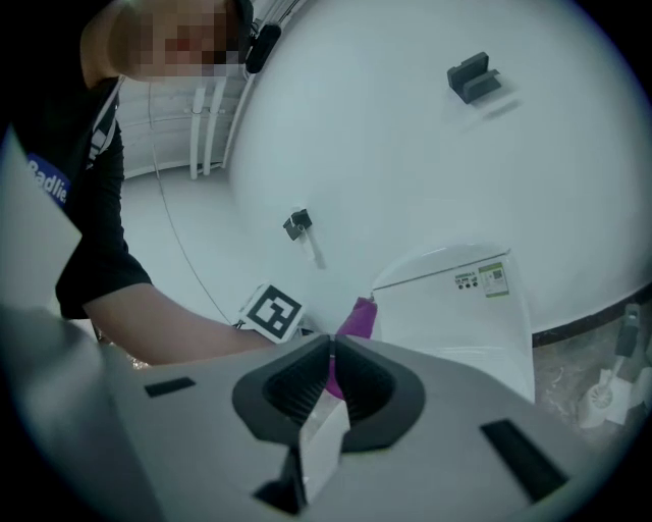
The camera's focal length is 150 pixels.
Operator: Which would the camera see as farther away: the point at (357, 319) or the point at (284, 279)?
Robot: point at (284, 279)
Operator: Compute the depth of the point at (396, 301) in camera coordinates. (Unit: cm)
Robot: 39
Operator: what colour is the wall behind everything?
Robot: the wall is a pale white with a slight bluish-green tint.
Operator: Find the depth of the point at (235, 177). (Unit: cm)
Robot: 161
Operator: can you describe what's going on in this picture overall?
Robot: it's a wide, fisheye-style view over a gripper in a room with plain pale walls. a person in a dark short-sleeved top leans in from the left with an arm stretched out, and their face is pixelated. there's a glossy white fixture with a sticker on it, and a few small fittings are mounted on the wall.
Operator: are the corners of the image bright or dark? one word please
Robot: dark
